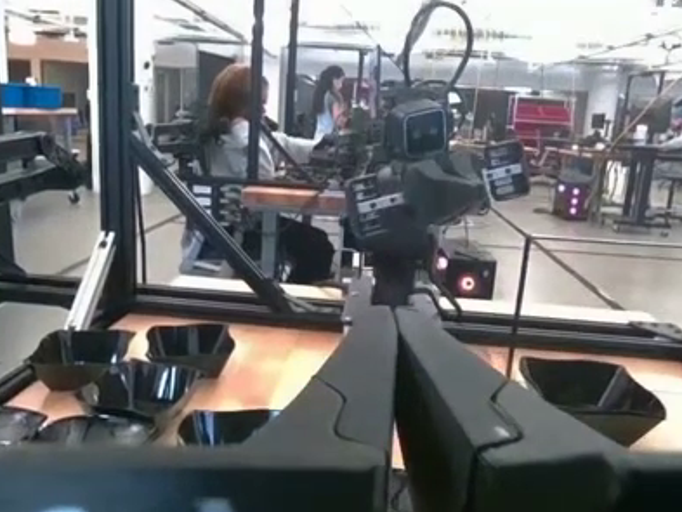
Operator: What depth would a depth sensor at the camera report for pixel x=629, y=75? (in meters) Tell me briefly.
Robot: Estimated at 3.83 m.
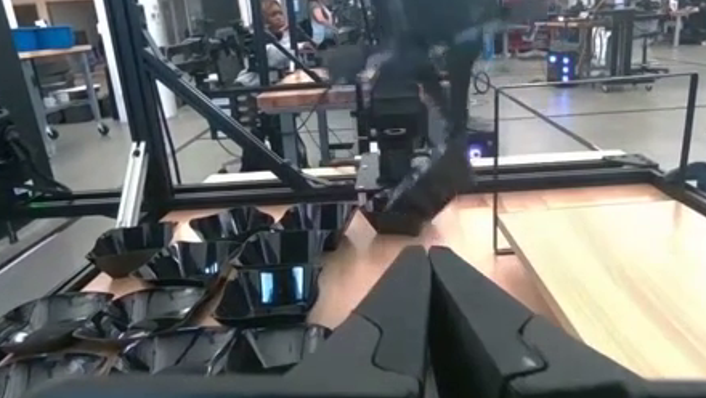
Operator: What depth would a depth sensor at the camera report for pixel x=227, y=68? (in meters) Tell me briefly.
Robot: Estimated at 1.93 m.
